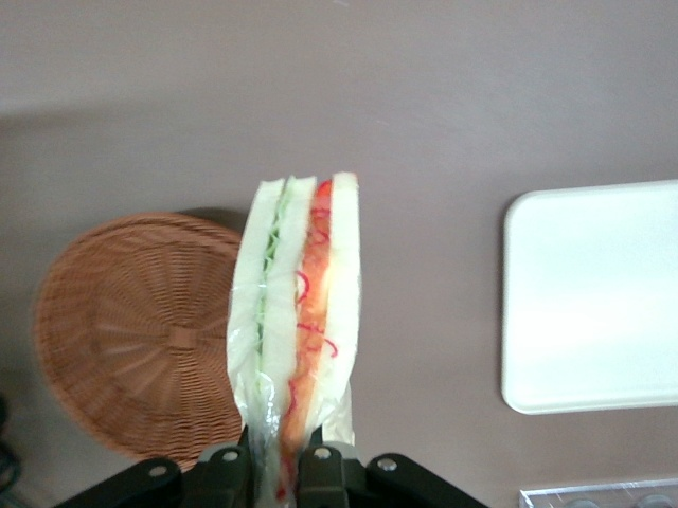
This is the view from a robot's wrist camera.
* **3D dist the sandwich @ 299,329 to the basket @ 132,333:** 40.2 centimeters.
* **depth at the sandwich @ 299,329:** 14.1 centimeters.
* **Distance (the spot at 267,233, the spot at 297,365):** 5.9 centimeters.
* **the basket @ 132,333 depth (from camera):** 46.9 centimeters.
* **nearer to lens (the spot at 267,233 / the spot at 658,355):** The spot at 267,233.
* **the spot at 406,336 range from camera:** 48.5 centimeters.
